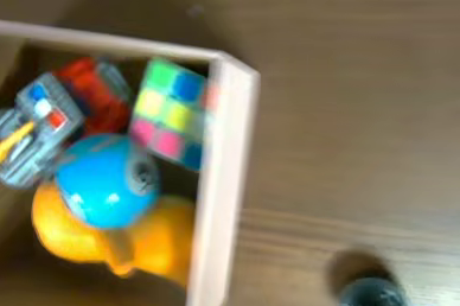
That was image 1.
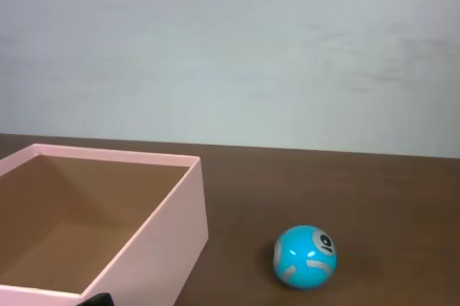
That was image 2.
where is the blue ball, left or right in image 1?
Left
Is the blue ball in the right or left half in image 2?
Right
